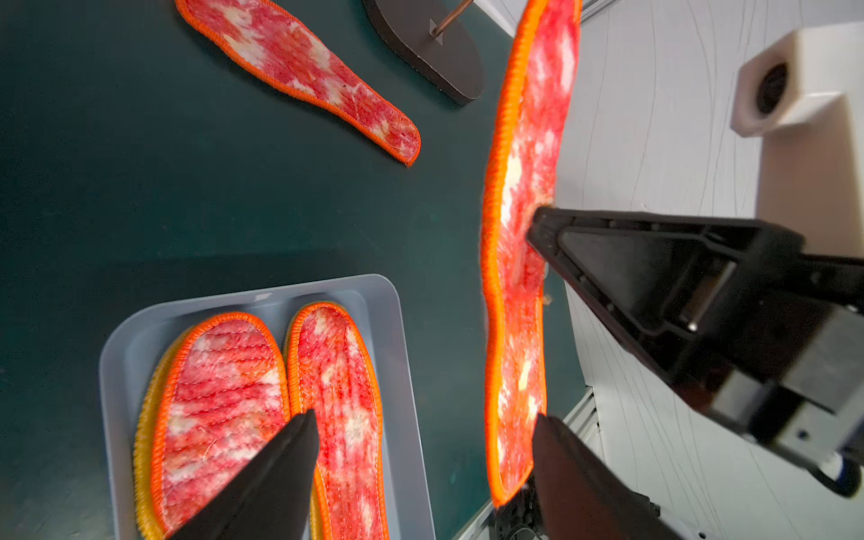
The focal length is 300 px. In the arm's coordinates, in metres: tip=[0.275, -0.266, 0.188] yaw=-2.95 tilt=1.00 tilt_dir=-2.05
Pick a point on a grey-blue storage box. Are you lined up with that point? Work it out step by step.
Grey-blue storage box: at (392, 328)
Where the gripper would land if it went straight down: (266, 387)
Gap right in the picture ≈ 0.099 m
Gap up in the picture ≈ 0.039 m
Picture right, in the arm's axes = (cos(yaw), sin(yaw)) = (cos(-2.95), sin(-2.95)) = (-0.982, -0.190)
Picture up, in the arm's axes = (-sin(yaw), cos(yaw)) = (0.190, -0.982)
Move = gap right · picture right + gap up · picture up = 0.099 · (-0.982, -0.190) + 0.039 · (0.190, -0.982) = (-0.090, -0.057) m
New position = tip + move = (0.275, -0.266) + (-0.090, -0.057) = (0.185, -0.323) m
Length of the move = √((-0.090)² + (-0.057)²) = 0.107 m
Lined up (within 0.02 m)? 0.107 ≥ 0.02, so no
